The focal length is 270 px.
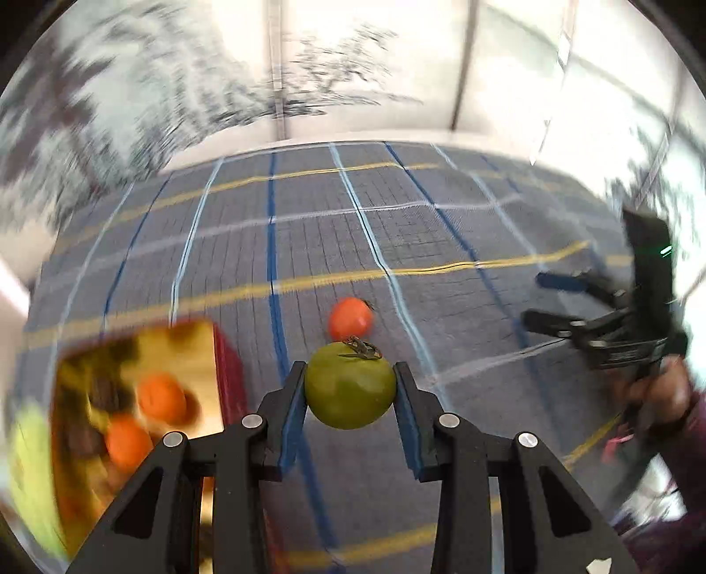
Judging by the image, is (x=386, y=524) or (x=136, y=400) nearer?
(x=386, y=524)

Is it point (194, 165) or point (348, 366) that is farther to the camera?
point (194, 165)

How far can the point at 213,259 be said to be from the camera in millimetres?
261

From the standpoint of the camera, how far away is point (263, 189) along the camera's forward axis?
0.34 meters

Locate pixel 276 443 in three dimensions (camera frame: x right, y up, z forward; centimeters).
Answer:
(-2.2, -4.2, 6.9)

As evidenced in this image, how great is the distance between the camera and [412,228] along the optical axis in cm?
29.8

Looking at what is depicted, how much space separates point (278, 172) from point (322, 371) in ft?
1.19

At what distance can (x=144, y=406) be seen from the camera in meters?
0.14

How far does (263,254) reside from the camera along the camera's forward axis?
266 millimetres

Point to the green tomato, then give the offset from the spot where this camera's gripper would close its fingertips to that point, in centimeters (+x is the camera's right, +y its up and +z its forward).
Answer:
(350,389), offset (0.0, 0.1, -3.1)

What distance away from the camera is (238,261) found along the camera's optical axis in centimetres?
25.9

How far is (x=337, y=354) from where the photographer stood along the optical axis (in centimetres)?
10.9

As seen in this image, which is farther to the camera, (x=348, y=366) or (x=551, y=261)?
(x=551, y=261)

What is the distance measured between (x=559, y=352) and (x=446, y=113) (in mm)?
720

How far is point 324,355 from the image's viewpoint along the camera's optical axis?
0.11m

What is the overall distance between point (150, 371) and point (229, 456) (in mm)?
188

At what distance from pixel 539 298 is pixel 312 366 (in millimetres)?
265

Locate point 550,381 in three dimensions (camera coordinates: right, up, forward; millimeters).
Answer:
(180, -74, 190)
